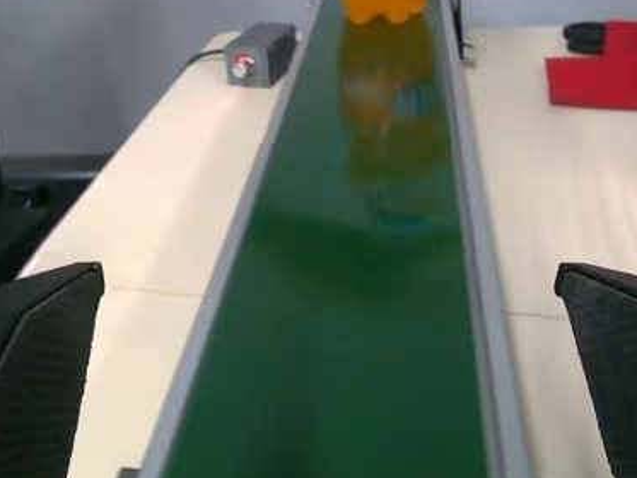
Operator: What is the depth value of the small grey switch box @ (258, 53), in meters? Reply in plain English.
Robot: From the viewpoint of this photo, the small grey switch box @ (258, 53) is 0.546 m away.
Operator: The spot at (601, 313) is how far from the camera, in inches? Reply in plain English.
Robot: Relative to the camera, the spot at (601, 313) sits at a depth of 3.7 in.
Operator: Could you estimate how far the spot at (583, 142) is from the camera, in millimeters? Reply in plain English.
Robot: The spot at (583, 142) has a depth from the camera of 434 mm.
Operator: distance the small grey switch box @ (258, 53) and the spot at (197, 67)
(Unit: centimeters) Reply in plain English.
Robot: The spot at (197, 67) lies at a distance from the small grey switch box @ (258, 53) of about 10.0 cm.
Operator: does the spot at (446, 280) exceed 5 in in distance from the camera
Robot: yep
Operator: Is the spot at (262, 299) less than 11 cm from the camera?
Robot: nope
